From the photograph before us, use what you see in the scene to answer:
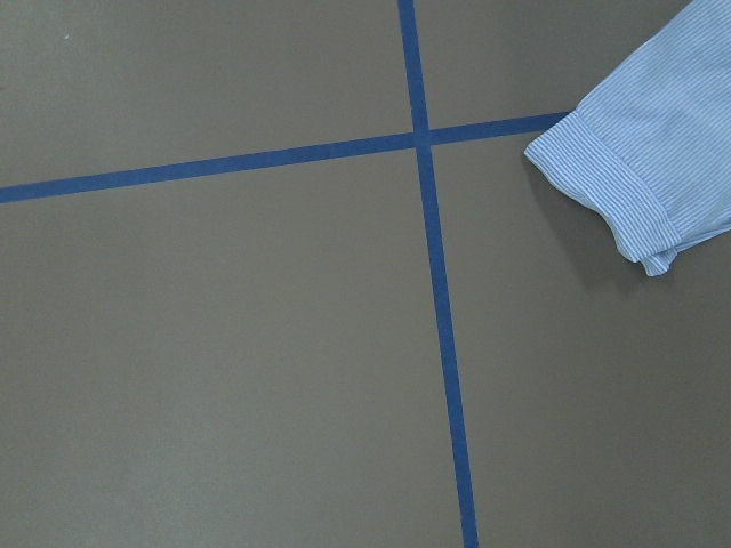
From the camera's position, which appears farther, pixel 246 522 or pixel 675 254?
pixel 246 522

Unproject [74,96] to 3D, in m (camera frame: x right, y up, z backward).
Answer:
(-0.190, 0.118, -0.345)

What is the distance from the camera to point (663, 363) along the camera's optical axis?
1.152 ft

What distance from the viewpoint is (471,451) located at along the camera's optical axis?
0.357 metres

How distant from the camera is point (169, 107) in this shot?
34.4 cm

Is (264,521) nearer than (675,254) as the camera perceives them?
No

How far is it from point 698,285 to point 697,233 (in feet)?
0.122

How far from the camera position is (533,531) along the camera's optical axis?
0.359 meters

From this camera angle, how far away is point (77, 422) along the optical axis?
1.180 ft

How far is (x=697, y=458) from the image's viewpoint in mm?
355

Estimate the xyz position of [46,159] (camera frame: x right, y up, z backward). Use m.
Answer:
(-0.210, 0.077, -0.348)

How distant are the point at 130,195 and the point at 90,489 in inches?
7.95

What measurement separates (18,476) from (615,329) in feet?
1.362

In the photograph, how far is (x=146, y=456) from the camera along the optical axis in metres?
0.360

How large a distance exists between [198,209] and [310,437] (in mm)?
169

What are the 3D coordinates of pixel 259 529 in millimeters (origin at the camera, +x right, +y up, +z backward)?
(-72, -172, -362)

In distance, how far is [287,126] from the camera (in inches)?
13.55

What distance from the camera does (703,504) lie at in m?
0.356

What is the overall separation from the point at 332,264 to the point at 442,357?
96 mm

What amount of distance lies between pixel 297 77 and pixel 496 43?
5.07 inches
